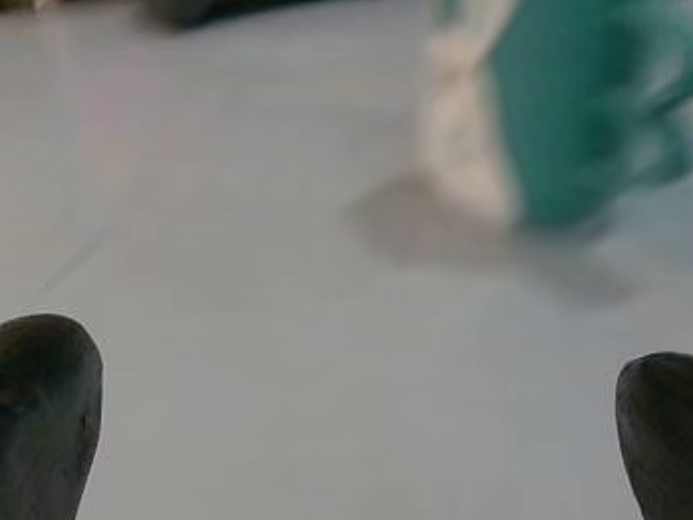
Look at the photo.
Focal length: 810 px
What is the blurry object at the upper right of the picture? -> a teal and cream mug
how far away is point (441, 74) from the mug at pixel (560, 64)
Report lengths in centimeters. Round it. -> Roughly 5 cm.
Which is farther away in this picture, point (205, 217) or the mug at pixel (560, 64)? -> Point (205, 217).
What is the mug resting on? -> a smooth grey-white surface
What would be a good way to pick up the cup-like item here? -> grip its handle and keep it upright
